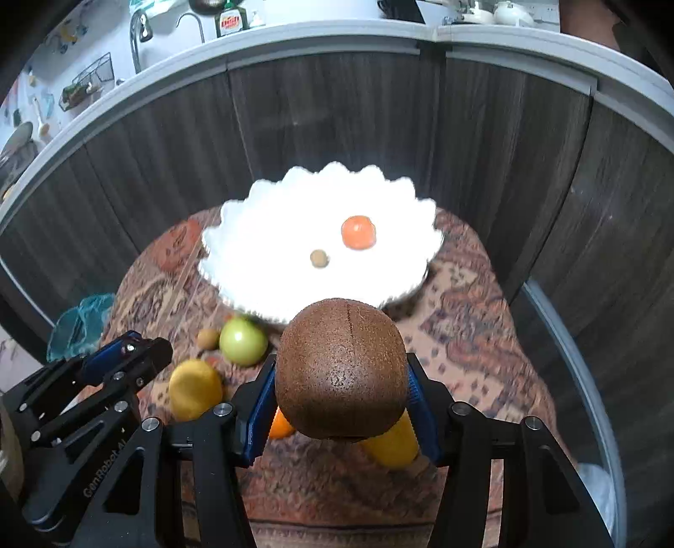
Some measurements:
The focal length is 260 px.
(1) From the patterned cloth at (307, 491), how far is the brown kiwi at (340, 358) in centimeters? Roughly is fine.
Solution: approx. 17 cm
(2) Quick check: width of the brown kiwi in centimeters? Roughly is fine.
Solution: approx. 5 cm
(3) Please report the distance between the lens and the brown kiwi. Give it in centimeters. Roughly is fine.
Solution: approx. 8 cm
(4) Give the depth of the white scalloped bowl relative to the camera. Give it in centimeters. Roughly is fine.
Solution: approx. 32 cm
